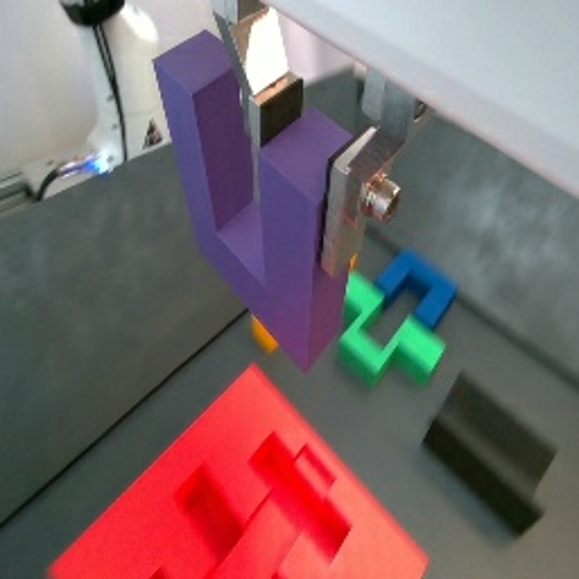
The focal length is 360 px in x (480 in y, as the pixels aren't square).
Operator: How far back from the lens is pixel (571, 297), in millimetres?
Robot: 523
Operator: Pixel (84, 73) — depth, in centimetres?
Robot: 79.1
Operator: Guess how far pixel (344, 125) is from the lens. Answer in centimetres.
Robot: 69.2
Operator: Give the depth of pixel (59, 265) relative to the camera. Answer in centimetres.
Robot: 39.0
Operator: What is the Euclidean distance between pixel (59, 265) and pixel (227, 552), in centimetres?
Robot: 29.2
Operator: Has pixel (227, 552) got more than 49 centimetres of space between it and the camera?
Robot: no
